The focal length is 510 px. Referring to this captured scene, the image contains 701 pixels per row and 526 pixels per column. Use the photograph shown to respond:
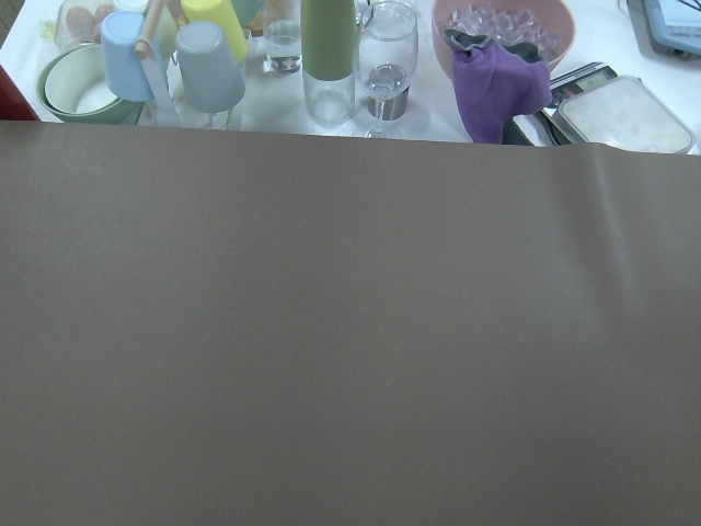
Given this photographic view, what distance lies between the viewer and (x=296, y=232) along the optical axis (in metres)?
0.53

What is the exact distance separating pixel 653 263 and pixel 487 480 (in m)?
0.28

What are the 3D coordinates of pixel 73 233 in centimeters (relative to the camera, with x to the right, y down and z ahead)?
(-28.6, -3.3, 52.5)

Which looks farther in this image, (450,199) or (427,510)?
(450,199)

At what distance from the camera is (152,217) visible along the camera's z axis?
0.54 meters

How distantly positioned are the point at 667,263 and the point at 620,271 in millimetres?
53

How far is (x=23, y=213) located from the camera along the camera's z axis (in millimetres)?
534

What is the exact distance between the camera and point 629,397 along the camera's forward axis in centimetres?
46.3

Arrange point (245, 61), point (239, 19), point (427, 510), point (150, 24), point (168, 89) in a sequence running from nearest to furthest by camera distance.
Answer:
point (427, 510) < point (150, 24) < point (168, 89) < point (239, 19) < point (245, 61)

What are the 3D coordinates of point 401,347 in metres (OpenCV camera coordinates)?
(0.047, 0.077, 0.479)

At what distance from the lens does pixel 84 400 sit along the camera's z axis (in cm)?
45.1

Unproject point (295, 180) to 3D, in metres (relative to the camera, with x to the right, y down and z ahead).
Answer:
(-0.062, -0.095, 0.561)

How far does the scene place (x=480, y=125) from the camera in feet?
2.29

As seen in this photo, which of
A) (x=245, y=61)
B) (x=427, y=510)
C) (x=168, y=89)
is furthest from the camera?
(x=245, y=61)

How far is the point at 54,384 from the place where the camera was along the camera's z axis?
1.497ft

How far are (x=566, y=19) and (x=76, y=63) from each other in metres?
0.68

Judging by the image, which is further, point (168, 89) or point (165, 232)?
point (168, 89)

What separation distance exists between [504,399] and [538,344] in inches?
2.56

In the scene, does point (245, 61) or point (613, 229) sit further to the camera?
point (245, 61)

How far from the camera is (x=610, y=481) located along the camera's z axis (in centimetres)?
43.0

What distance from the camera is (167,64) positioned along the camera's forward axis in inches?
24.73

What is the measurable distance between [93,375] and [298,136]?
1.076 ft

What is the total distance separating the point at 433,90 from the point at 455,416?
50.1 cm
